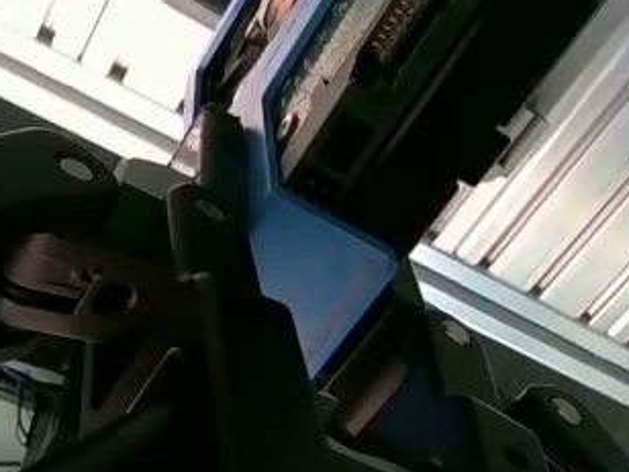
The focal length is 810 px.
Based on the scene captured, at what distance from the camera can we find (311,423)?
87mm

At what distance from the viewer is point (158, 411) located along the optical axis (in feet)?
0.28

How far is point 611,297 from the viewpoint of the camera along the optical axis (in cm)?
50.9

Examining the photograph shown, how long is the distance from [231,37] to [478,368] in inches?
5.73

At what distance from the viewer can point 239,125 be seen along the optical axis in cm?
16.5

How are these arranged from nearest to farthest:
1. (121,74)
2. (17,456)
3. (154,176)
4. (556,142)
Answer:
(154,176), (121,74), (556,142), (17,456)

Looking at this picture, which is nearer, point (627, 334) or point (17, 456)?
point (627, 334)

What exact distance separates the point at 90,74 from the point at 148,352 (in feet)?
1.11

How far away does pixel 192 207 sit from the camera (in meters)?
0.12

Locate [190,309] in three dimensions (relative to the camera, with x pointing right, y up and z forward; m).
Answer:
(-0.015, -0.009, 0.097)

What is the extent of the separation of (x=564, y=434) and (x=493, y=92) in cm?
5.2

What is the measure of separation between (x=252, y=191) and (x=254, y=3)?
115 mm

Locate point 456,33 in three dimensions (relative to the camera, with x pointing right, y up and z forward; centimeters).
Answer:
(2.1, 3.0, 12.2)

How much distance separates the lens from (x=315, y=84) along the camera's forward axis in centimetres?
14.4

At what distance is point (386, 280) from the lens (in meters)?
0.14

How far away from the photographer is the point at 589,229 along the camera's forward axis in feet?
1.59

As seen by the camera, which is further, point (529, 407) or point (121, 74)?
point (121, 74)

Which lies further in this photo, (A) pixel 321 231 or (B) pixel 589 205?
(B) pixel 589 205

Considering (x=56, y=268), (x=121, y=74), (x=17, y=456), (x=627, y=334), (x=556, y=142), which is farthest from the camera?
(x=17, y=456)

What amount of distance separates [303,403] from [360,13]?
0.07 m

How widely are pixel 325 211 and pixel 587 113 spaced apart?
34.9 cm

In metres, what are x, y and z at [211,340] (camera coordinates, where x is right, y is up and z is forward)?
(-0.012, -0.012, 0.090)

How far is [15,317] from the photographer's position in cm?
10.4
